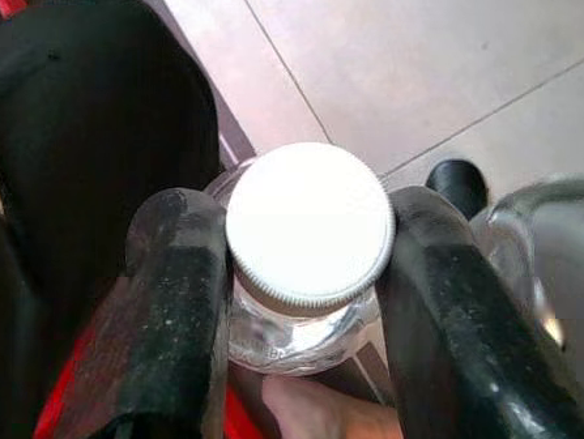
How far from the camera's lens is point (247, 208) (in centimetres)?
8.9

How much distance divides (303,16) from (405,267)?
0.614 metres

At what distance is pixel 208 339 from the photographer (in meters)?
0.061

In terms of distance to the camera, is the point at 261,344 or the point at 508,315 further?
the point at 261,344

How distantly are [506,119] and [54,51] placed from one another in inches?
21.12

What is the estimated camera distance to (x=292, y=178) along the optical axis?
89 mm

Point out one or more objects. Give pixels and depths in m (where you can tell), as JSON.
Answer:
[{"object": "tiled floor", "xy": [434, 12], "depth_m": 0.612}, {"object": "white ribbed screw cap", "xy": [308, 221], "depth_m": 0.087}, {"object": "clear bottle", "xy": [306, 298]}]

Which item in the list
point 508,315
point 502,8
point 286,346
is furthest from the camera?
point 502,8

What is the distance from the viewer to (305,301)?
0.083 metres

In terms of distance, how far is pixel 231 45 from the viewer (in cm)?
66.2

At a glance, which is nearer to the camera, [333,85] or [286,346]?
[286,346]

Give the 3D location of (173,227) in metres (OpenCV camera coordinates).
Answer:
(-0.019, 0.001, 0.084)

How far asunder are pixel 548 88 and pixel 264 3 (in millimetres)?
348

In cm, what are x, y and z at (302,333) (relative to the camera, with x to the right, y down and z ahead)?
(0.2, 2.5, 11.8)

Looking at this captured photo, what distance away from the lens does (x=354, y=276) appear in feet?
0.274

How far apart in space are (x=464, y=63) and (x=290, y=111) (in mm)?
212

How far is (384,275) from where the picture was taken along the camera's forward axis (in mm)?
91

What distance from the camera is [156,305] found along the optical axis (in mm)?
63
